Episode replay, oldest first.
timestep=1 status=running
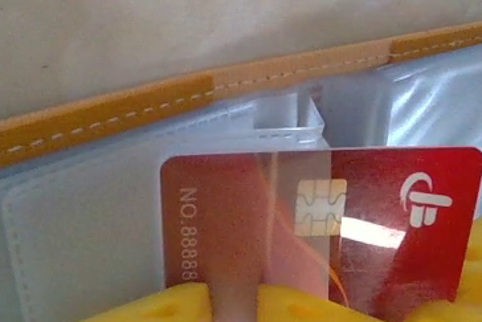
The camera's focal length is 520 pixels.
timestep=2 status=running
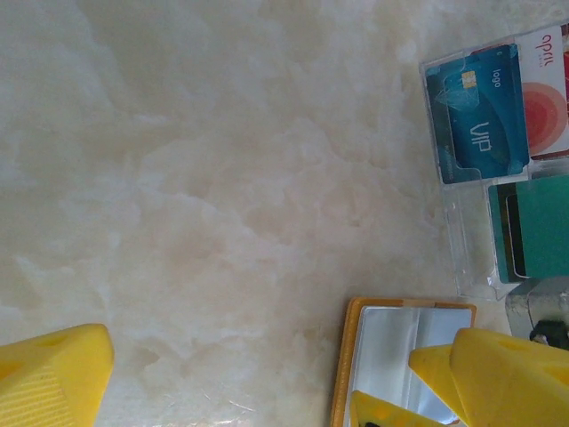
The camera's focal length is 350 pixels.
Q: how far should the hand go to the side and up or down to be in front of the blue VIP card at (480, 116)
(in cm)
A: 14.5 to the right / 2.7 up
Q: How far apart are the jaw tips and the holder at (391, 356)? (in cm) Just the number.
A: 18.0
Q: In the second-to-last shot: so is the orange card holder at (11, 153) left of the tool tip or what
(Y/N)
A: Y
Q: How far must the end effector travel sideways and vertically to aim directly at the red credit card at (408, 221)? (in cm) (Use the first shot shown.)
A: 3.0 to the right / 1.7 up
